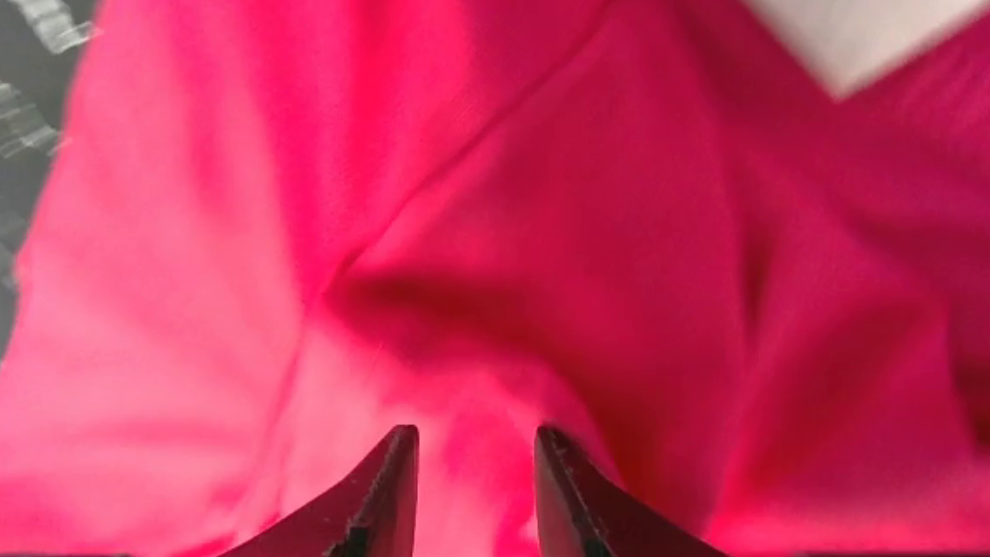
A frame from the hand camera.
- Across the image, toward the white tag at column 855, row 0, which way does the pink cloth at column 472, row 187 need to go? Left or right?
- right
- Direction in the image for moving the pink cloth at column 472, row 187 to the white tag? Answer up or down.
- up
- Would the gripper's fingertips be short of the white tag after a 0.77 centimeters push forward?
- yes
